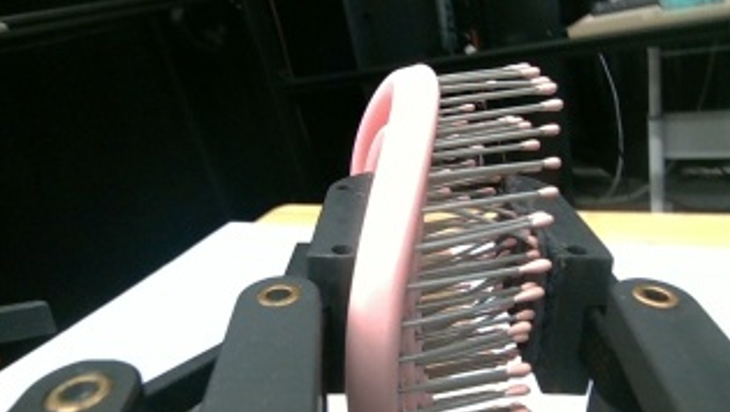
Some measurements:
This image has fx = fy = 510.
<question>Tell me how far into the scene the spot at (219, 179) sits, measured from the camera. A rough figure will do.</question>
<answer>156 centimetres</answer>
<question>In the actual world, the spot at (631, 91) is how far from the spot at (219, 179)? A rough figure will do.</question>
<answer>133 centimetres</answer>
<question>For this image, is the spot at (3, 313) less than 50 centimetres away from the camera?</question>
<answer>yes</answer>
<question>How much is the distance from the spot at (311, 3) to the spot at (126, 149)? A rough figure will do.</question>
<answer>66 centimetres</answer>
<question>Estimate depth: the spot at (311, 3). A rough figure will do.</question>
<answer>148 centimetres</answer>
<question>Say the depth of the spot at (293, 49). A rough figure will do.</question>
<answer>158 centimetres</answer>
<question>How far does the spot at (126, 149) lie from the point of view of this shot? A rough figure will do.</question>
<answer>133 centimetres</answer>
